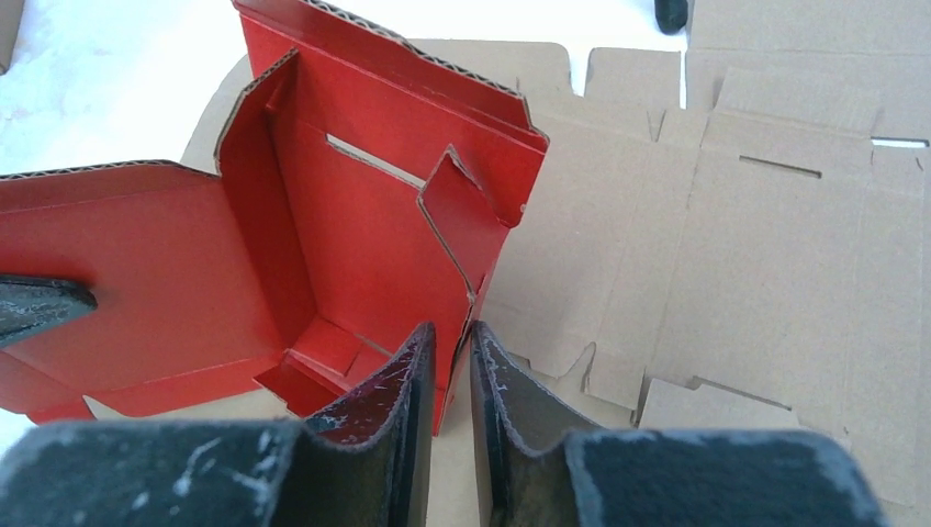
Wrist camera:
Question: How much space is there between your fingertips and the paper box at column 266, row 271? No need to be exact. Tell me briefly.
Answer: 63 mm away.

